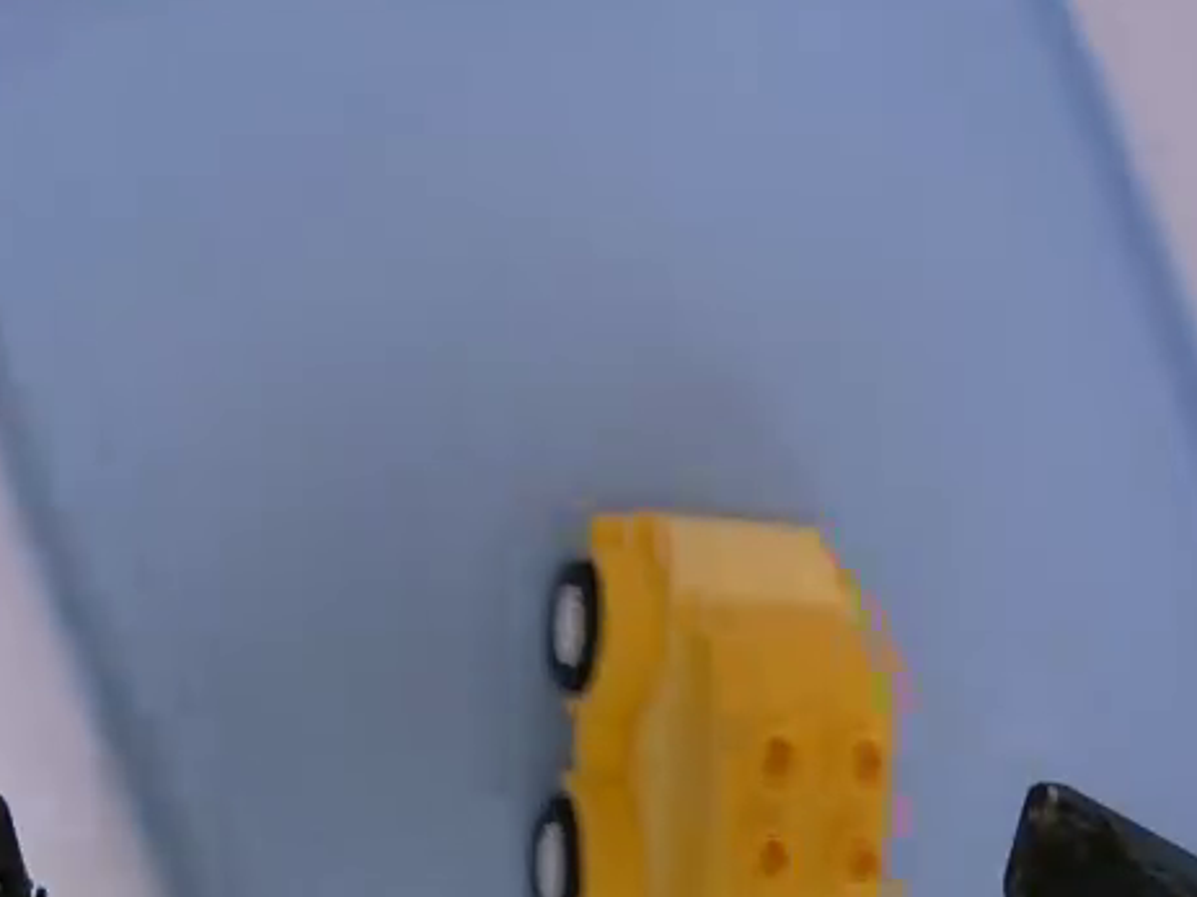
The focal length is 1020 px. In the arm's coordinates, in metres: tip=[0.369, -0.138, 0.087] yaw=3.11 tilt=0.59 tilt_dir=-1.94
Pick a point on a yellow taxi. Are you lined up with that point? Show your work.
Yellow taxi: pixel (717, 787)
Where the gripper would land: (397, 698)
Error right in the picture: about 0.048 m
Error up in the picture: about -0.010 m
Picture right, in the arm's axes = (cos(yaw), sin(yaw)) = (cos(3.11), sin(3.11)) = (-1.000, 0.032)
Picture up, in the arm's axes = (-sin(yaw), cos(yaw)) = (-0.032, -1.000)
Move = error right * picture right + error up * picture up = 0.048 * (-1.000, 0.032) + (-0.010) * (-0.032, -1.000) = (-0.048, 0.012) m
Goal = tip + move = (0.369, -0.138) + (-0.048, 0.012) = (0.321, -0.126) m
Length of the move = sqrt((-0.048)^2 + 0.012^2) = 0.049 m
Lined up (within 0.02 m)? 0.049 >= 0.02, so no
